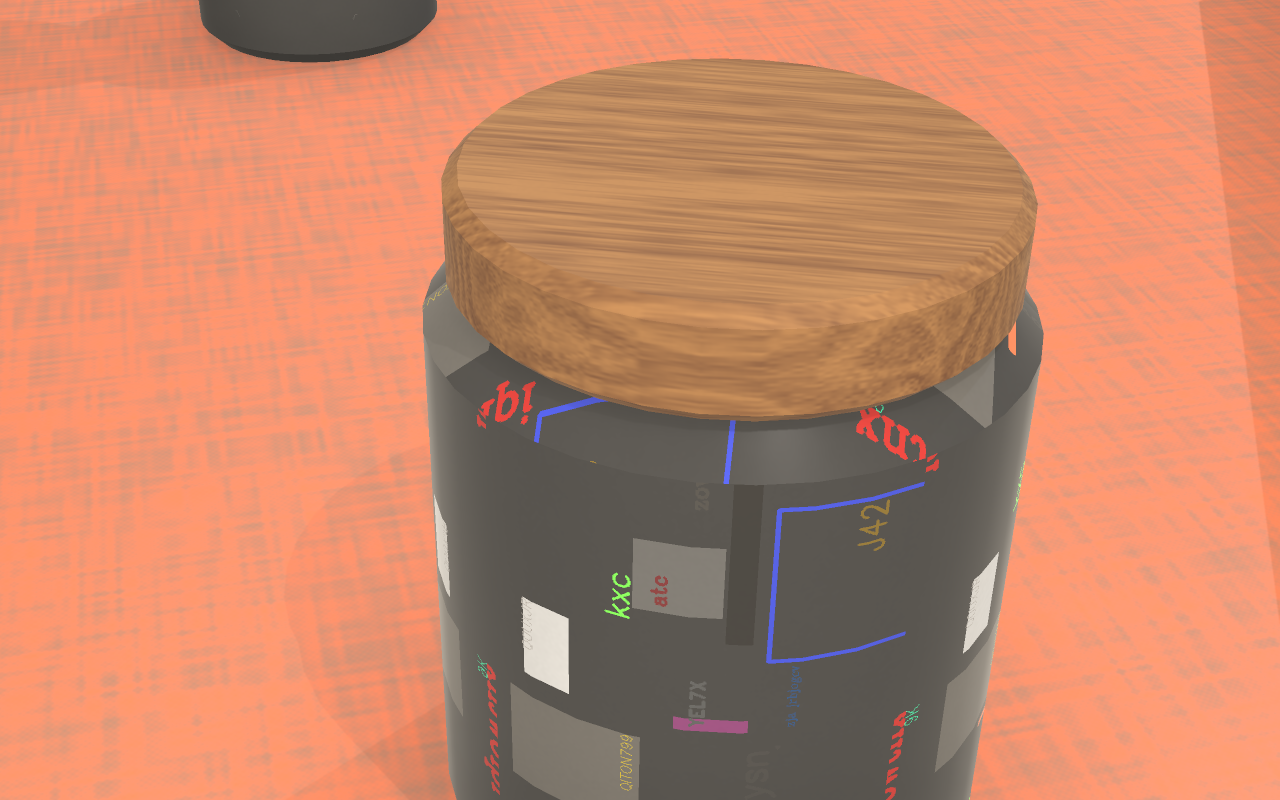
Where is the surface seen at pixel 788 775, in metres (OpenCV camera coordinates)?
(0.019, 0.047, 0.220)

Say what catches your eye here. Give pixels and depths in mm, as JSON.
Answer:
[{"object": "jar", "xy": [726, 435], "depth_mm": 196}]

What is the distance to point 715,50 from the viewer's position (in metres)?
0.52

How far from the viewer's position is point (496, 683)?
22.9cm

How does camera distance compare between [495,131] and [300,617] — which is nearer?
[495,131]

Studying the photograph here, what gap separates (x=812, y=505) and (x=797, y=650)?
0.070ft

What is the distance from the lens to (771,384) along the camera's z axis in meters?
0.19

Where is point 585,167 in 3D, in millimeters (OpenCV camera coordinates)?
(-7, -28, 217)

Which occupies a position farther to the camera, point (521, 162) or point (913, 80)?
point (913, 80)

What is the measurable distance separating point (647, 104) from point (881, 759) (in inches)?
3.55

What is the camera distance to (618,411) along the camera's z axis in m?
0.20

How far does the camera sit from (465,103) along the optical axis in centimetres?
48.6

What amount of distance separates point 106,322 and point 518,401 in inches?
8.13

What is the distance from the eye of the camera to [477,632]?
0.749 feet

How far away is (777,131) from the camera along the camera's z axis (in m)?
0.23

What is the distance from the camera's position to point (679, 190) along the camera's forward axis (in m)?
0.21

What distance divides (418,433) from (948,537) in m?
0.16

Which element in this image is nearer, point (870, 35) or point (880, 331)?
point (880, 331)
